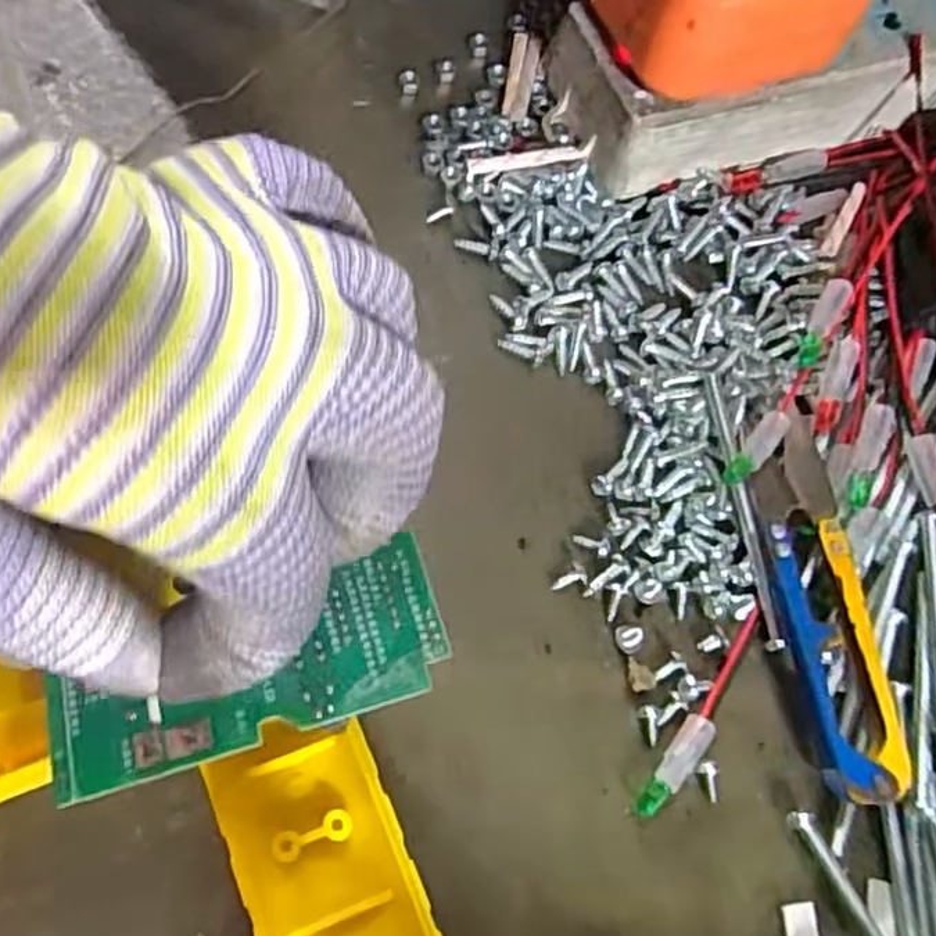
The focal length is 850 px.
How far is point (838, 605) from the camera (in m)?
0.203
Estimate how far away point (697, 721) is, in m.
0.201
